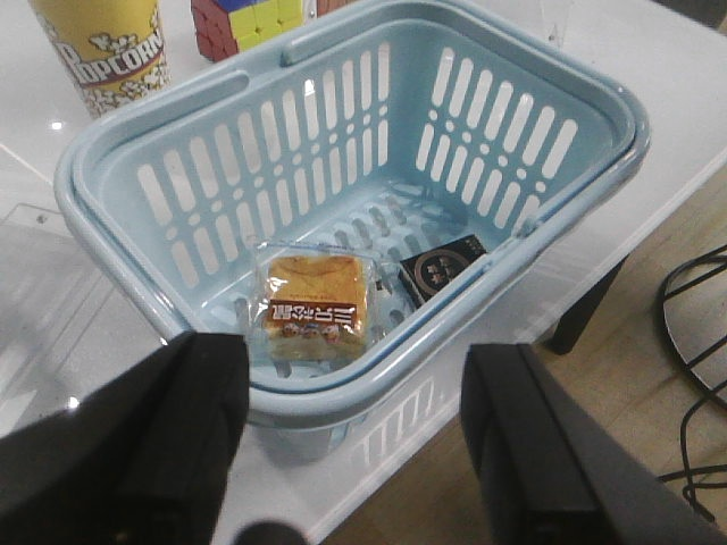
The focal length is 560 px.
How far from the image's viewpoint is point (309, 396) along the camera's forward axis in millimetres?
241

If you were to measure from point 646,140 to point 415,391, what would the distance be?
0.24 metres

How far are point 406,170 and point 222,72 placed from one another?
0.23m

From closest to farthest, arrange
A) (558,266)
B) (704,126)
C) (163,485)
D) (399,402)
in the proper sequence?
(163,485), (399,402), (558,266), (704,126)

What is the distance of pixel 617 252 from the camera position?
513mm

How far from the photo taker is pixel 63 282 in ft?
1.56

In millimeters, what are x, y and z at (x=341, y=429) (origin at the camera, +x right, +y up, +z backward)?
(-17, -131, -401)

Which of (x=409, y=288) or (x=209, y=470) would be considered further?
(x=409, y=288)

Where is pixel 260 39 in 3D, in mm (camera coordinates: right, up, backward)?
(-113, 227, -611)

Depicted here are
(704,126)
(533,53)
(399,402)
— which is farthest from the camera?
(704,126)

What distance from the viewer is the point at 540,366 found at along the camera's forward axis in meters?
0.10

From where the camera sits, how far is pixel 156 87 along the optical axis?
1.876ft

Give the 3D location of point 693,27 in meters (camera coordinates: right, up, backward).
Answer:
(0.438, 0.292, -0.746)

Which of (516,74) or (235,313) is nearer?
(516,74)

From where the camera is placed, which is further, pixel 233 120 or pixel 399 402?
pixel 399 402

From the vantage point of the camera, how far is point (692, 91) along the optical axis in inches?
26.06

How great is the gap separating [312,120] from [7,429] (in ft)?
1.03

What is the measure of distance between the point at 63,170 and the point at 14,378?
0.21 m

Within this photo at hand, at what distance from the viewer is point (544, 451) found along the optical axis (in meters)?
0.08

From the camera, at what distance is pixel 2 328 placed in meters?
0.45

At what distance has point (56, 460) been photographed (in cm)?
7.0

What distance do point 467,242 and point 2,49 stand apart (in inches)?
23.71

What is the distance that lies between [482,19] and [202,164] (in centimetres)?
22.6
